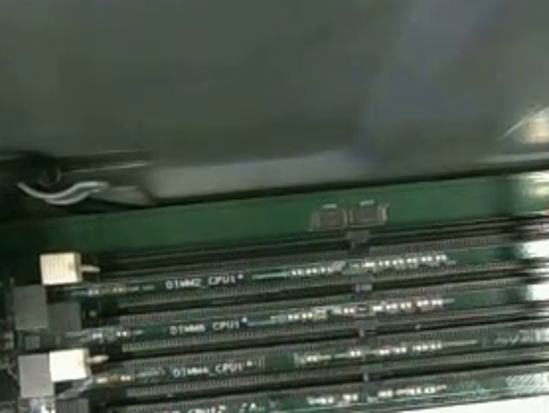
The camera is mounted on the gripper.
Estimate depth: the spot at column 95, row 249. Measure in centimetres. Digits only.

18.4

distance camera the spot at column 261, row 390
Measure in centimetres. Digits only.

17.9

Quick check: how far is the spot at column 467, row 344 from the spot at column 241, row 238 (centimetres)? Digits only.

5.8

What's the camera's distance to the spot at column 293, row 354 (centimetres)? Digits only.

18.0

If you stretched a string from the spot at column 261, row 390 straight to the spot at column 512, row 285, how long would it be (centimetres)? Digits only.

6.4

